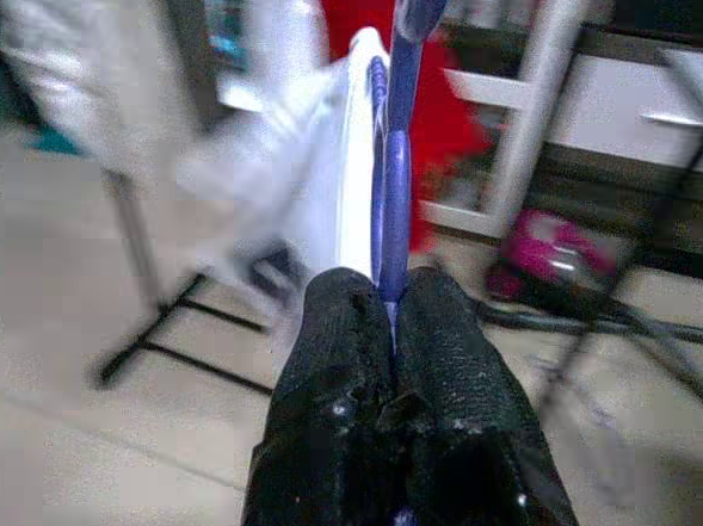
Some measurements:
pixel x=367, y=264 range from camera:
10 cm
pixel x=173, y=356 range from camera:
93 cm
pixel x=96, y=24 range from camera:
52 cm
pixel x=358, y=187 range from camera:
12 cm
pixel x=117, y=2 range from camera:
50 cm
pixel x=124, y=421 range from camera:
84 cm
